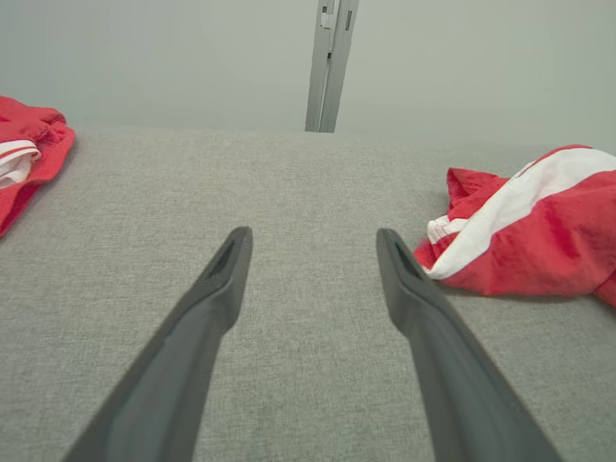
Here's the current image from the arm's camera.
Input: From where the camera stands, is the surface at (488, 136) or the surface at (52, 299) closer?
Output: surface at (52, 299)
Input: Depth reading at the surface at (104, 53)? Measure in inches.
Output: 22.8
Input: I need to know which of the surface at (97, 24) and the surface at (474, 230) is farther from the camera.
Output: surface at (97, 24)
